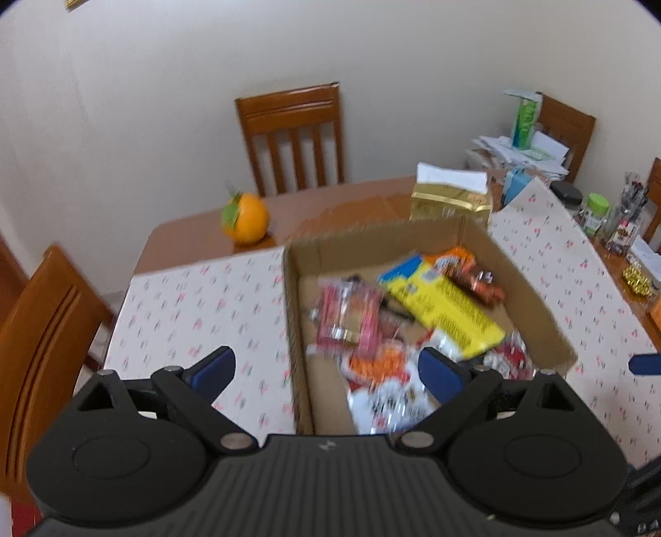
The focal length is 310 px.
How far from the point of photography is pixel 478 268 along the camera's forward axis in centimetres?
35.8

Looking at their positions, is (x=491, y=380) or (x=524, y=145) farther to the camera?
(x=524, y=145)

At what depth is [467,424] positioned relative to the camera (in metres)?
0.07

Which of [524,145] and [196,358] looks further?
[524,145]

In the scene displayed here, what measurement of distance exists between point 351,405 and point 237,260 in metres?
0.30

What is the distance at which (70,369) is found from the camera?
0.34m

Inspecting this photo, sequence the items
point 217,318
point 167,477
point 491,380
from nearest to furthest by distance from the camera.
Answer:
point 167,477
point 491,380
point 217,318

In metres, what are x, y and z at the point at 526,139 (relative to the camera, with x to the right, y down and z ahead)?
(0.816, -0.564, 0.974)

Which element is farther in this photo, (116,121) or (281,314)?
(116,121)

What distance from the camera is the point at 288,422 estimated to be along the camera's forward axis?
281 mm

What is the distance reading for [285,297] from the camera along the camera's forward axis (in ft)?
1.00

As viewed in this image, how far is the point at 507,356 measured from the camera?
26.0 centimetres

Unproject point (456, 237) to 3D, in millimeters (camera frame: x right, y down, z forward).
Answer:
(184, -57, 410)

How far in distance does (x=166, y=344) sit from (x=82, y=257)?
4.881 feet

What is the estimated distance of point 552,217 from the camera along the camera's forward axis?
432 mm

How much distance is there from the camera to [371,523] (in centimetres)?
3.8

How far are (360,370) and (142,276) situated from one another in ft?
1.33

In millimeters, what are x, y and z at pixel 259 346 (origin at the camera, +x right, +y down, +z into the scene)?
(-80, 81, 351)

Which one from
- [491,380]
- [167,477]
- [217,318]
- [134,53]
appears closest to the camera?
[167,477]

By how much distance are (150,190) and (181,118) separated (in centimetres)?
36.0

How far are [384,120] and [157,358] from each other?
119.9 cm

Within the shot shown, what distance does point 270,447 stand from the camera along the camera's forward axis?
5.7 cm

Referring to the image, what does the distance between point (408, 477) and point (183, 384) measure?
6.9 centimetres
